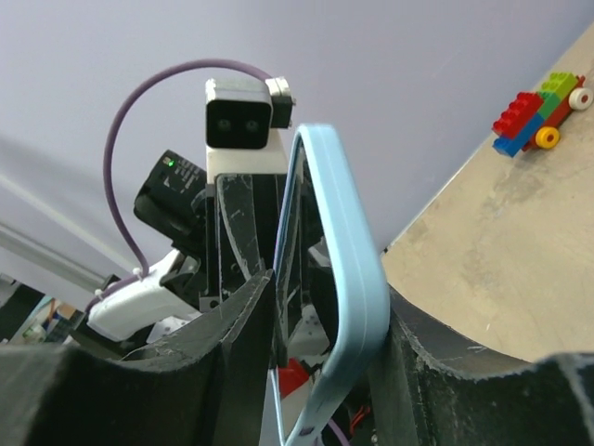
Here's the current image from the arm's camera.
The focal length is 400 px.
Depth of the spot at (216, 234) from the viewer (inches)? 10.8
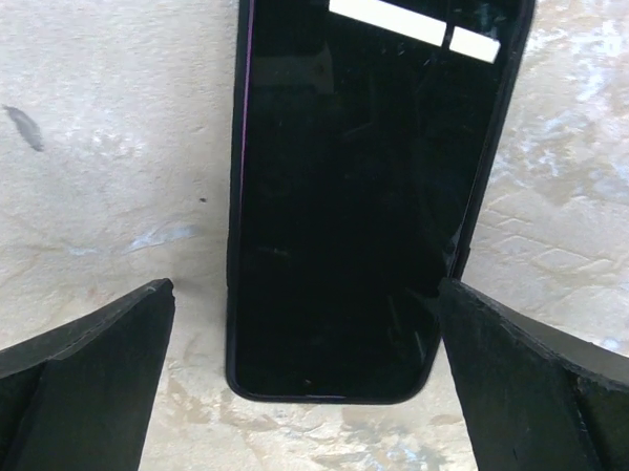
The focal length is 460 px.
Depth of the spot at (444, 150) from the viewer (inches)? 5.5
